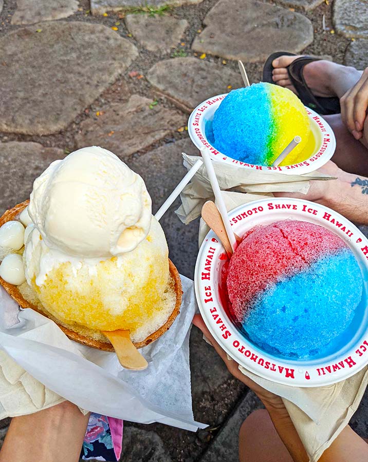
Give your best guess for how wide the vanilla ice cream scoop near (91, 205) is. A rough figure will do.

Probably around 8 cm.

I need the width of the shaved ice dome near (293, 287). A rough figure will do.

It measures about 11 cm.

How long is the white paper bowl near (305, 167), as best you can tell? A rough figure will do.

close to 16 cm

How far is the white paper bowl near (305, 167) away from the vanilla ice cream scoop near (91, 205)? A rough figure will do.

About 26 cm apart.

Which is at less depth: the white plastic straw near (218, 195) or the white paper bowl near (305, 167)?

The white plastic straw is closer to the camera.

